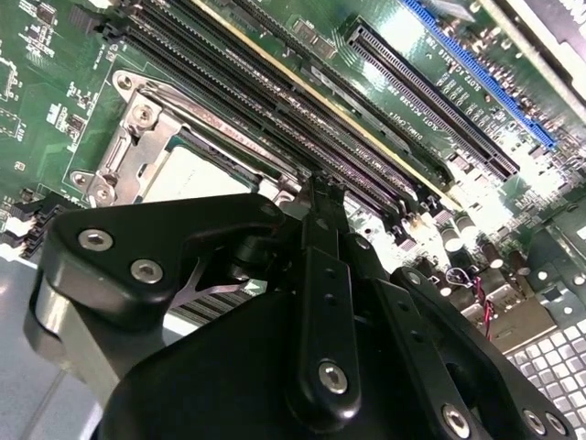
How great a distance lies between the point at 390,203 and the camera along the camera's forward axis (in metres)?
0.168

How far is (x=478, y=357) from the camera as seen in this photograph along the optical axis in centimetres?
9.3

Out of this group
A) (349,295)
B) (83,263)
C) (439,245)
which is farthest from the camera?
(439,245)

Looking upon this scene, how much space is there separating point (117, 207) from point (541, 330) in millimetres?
187

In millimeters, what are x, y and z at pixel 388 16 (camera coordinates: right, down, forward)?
(34, -70, 125)

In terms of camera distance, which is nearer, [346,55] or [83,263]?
[83,263]

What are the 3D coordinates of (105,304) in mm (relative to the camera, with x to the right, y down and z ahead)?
(-36, 17, 69)

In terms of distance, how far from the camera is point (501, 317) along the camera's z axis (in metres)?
0.189

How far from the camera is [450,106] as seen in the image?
0.441 feet

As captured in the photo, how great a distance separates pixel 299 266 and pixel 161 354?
43mm

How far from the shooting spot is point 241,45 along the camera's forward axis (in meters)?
0.129

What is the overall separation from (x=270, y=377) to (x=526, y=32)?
3.15 inches

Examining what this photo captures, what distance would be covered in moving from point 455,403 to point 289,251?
0.060 m

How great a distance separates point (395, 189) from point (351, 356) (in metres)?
0.106

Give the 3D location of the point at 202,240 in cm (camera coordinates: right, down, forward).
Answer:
(-2.3, 0.6, 9.3)

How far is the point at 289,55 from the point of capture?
0.132 metres

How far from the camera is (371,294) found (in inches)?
3.91

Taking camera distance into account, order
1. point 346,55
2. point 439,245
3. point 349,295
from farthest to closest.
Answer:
1. point 439,245
2. point 346,55
3. point 349,295

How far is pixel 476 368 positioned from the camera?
0.092m

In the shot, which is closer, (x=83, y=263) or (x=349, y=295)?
(x=83, y=263)

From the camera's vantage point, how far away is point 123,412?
5.2 cm

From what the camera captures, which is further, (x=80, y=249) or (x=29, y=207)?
(x=29, y=207)

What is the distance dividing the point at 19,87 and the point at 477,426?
18.8cm
